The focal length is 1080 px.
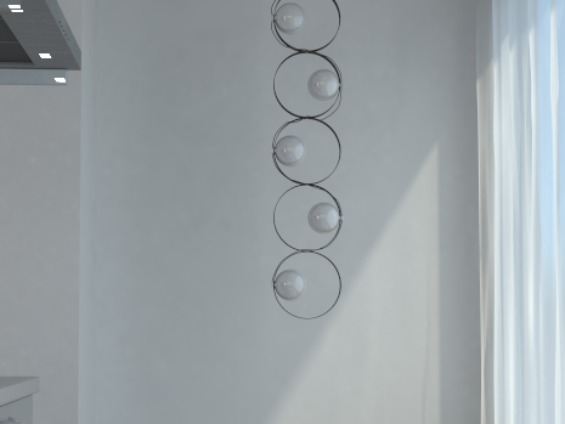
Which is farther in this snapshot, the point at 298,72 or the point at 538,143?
the point at 298,72

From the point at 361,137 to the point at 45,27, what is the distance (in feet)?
9.94

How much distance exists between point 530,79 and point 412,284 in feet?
4.81

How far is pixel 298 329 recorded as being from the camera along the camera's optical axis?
6049mm

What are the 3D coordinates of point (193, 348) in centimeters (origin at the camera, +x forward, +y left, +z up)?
(600, 50, -76)

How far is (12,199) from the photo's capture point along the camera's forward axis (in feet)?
17.0

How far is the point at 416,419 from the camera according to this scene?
6.04 metres

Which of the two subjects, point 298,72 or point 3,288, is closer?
point 3,288

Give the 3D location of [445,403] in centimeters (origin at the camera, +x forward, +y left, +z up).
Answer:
(606, -92, -109)

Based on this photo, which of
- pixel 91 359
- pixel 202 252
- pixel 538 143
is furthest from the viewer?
pixel 202 252

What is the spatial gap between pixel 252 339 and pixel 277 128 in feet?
3.97

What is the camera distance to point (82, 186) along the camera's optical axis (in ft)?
17.3

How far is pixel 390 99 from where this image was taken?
245 inches

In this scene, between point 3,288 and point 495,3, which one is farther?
point 495,3

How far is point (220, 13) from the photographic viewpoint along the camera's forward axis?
6.21m

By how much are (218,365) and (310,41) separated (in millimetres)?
1915

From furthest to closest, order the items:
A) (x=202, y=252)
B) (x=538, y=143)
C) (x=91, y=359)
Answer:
(x=202, y=252) > (x=91, y=359) > (x=538, y=143)

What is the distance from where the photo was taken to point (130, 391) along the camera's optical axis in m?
5.95

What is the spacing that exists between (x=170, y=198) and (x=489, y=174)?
5.79 feet

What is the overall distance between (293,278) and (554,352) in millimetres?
1327

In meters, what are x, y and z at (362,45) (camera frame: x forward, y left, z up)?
(6.25, -0.46, 0.95)

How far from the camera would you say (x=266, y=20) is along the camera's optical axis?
6224 millimetres

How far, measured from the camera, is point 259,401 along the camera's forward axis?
19.7 ft
